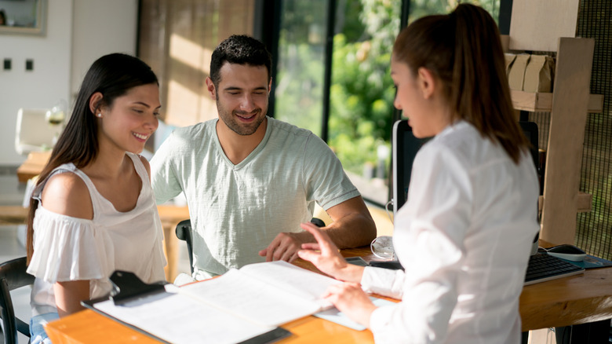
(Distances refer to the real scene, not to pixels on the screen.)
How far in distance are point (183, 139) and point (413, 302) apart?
1.36 m

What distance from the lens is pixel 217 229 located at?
208 cm

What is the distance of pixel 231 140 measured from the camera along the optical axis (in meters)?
2.08

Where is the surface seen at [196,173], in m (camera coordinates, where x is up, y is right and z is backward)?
(0.00, -0.37, -2.11)

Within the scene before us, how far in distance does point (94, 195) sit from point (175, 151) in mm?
575

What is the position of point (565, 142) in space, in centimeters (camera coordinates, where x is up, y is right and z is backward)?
(10, 92, -221)

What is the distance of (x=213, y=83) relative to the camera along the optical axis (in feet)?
6.91

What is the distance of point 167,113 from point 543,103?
5.30 metres

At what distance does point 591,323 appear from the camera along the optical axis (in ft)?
6.04

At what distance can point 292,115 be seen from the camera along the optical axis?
7781 mm

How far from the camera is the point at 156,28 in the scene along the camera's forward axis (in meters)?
7.31

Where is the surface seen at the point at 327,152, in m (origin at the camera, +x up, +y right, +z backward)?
(0.06, 0.07, -2.09)

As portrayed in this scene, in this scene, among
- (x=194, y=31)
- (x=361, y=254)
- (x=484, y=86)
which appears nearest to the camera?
(x=484, y=86)

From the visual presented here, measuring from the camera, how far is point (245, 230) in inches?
81.4

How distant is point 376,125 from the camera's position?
9625 millimetres

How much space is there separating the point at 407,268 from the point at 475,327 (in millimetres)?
168

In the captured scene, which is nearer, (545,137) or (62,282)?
(62,282)

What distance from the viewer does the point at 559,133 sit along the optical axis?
2.20 meters

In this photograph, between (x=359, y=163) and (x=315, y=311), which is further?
(x=359, y=163)

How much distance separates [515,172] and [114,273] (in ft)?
2.67

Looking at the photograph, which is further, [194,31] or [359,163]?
[359,163]

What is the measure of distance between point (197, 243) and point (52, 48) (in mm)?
5974

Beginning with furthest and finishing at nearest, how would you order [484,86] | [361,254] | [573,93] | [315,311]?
[573,93], [361,254], [315,311], [484,86]
